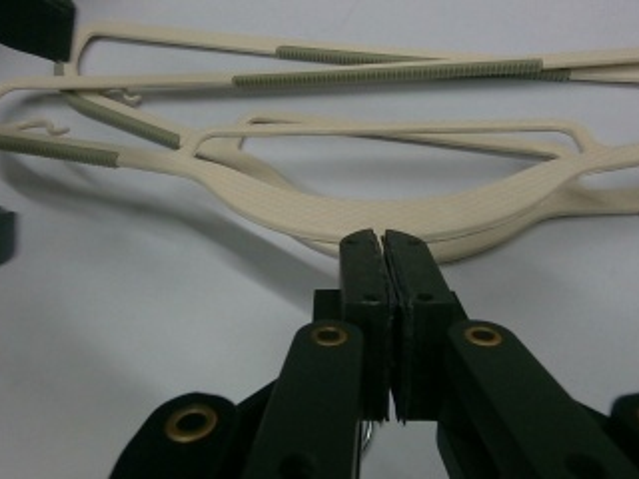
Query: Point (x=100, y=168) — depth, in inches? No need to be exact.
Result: approximately 8 in
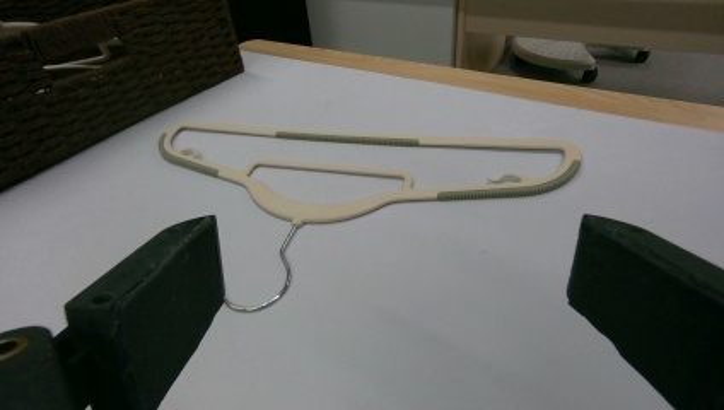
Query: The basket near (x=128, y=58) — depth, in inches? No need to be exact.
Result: approximately 16 in
